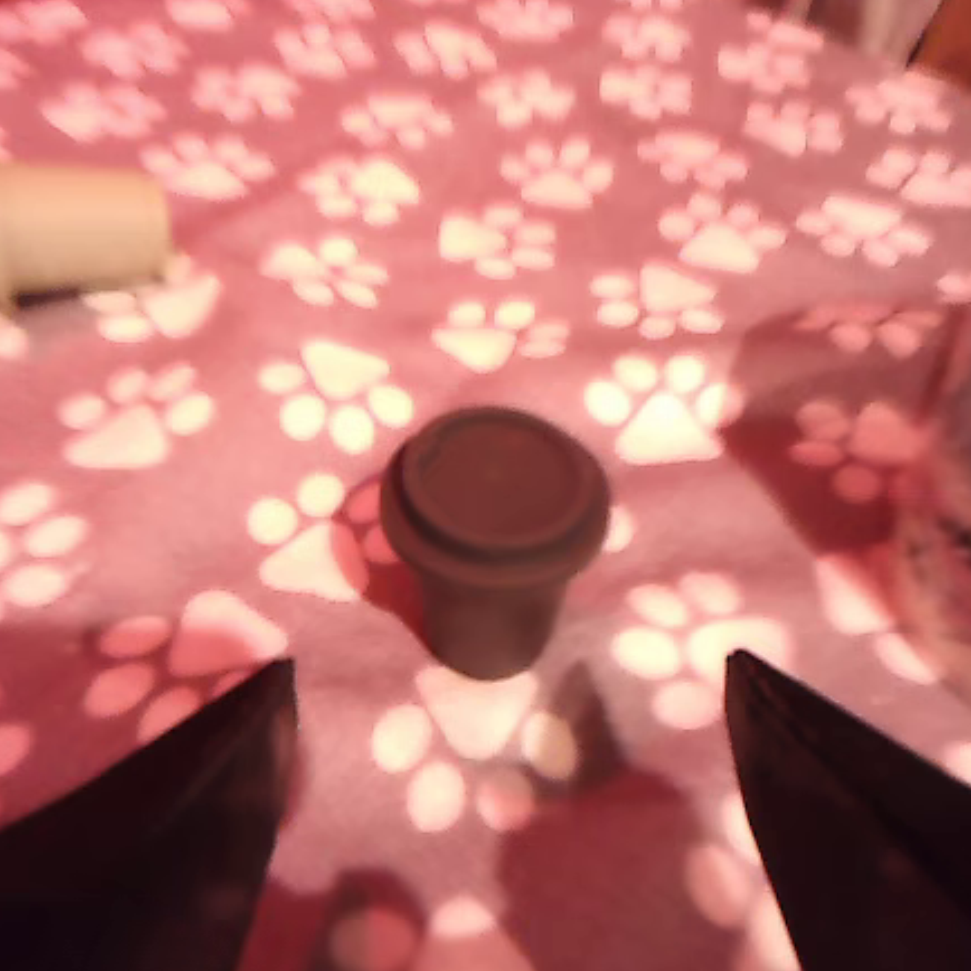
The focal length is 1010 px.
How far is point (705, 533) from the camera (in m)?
0.199
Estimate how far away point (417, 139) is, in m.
0.299
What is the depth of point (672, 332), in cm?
24.4
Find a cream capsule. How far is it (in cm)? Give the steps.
Pixel: (63, 229)
Endpoints: (55, 167), (73, 295)
Span in pixels = √((73 − 55)² + (295 − 167)²) = 129 px
True span ≈ 2.9 cm
Distance from the camera = focal length × true span / span in pixels = 1010 × 2.9 / 129 = 22.7 cm
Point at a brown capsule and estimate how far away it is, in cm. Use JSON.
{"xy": [493, 535], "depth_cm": 14.5}
